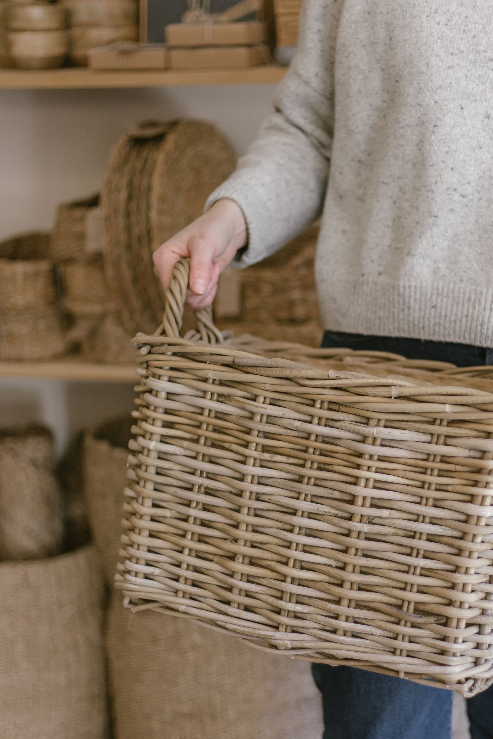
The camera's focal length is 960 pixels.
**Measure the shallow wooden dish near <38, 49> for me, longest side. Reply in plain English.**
Somewhere around 0.10 m.

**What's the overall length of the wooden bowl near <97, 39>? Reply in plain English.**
Somewhere around 0.12 m.

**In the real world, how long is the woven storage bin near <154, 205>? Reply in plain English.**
Roughly 0.36 m.

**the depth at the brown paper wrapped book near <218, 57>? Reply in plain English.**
Estimated at 1.59 m.

